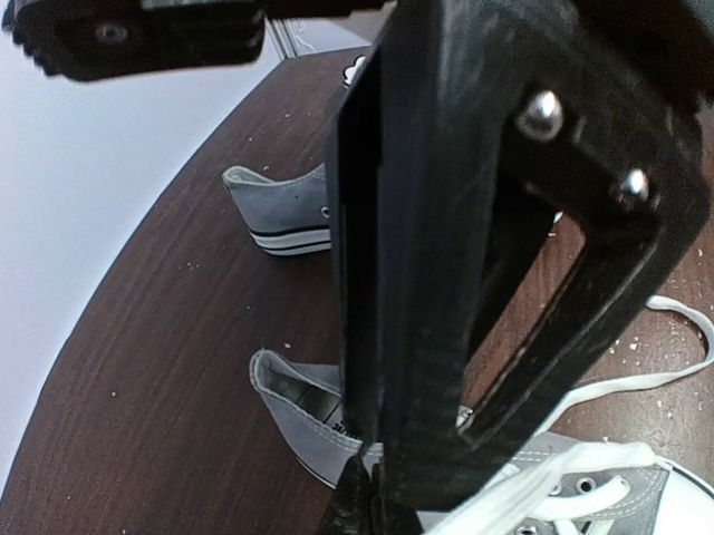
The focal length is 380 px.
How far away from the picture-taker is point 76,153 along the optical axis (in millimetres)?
341

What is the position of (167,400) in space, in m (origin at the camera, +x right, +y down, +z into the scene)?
(-0.156, 0.096, 0.256)

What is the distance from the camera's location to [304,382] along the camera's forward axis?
169mm

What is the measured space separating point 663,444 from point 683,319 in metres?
0.086

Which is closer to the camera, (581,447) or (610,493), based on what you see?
(610,493)

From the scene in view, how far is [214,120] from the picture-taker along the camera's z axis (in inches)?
20.63

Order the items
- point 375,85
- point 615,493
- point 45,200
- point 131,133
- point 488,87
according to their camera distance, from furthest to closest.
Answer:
point 131,133 > point 45,200 > point 615,493 > point 375,85 > point 488,87

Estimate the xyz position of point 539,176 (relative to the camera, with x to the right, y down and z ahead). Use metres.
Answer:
(0.026, -0.015, 0.051)

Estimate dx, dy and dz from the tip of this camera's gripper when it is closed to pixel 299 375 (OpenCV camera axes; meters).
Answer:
(-0.032, -0.009, 0.074)

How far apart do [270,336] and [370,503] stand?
0.207 metres

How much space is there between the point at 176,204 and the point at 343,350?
0.409 m

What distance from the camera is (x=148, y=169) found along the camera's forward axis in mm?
440

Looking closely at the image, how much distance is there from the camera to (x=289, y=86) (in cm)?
52.3

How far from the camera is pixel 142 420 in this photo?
25.0 centimetres

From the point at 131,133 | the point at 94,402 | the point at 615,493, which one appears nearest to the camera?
the point at 615,493

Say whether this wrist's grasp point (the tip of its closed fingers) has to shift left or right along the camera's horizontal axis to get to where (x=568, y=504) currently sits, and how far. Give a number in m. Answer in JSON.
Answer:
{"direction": "right", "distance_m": 0.074}

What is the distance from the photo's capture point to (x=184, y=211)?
1.298ft

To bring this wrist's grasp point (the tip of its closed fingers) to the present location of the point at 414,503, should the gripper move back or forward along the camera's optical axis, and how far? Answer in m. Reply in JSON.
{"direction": "back", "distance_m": 0.038}

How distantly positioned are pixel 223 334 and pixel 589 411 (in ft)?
0.853

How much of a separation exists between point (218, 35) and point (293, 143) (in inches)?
14.45

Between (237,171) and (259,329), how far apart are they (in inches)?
4.83

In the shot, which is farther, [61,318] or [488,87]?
[61,318]

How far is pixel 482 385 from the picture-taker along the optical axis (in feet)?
0.680

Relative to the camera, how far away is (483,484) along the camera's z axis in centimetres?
5.7

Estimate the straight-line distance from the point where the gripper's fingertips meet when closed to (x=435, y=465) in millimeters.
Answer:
48

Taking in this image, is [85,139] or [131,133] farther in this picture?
[131,133]

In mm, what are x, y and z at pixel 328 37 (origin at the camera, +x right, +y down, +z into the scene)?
(-74, -465, 620)
